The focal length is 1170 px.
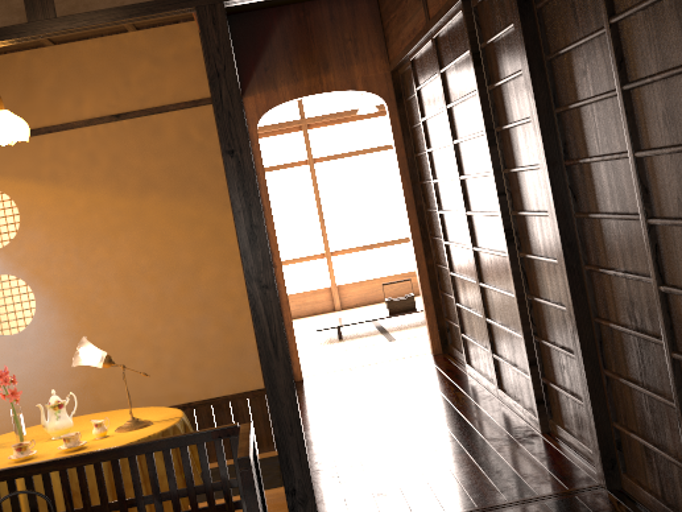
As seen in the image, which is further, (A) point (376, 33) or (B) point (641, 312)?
(A) point (376, 33)

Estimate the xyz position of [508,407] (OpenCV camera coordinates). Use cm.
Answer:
(86, 77, 609)

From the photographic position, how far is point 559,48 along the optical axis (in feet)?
13.3

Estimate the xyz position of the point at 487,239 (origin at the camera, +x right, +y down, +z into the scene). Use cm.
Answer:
(73, -8, 588)

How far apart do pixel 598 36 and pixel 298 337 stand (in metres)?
7.38

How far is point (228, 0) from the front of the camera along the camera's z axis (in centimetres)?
418

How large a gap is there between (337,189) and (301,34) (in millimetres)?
8544

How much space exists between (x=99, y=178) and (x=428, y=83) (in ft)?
8.37

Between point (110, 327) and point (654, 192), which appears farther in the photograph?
point (110, 327)

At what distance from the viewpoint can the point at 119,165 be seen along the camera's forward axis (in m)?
8.02

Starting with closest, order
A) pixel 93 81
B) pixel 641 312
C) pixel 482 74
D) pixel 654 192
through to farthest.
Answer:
1. pixel 654 192
2. pixel 641 312
3. pixel 482 74
4. pixel 93 81

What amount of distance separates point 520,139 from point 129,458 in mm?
2073

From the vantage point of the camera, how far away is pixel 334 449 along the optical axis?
5841 millimetres

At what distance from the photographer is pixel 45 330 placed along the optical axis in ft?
26.4

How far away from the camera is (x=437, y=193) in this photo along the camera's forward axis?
720 centimetres

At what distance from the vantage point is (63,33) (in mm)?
4218

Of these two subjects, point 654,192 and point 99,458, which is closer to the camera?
point 654,192

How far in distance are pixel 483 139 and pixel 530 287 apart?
2.42 feet

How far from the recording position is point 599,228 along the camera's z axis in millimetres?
4028

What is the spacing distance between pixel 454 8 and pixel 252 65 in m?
2.83

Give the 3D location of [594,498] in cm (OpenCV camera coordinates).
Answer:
(91, 87, 428)

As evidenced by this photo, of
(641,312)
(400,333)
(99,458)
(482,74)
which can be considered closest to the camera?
(641,312)

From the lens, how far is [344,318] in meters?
10.5
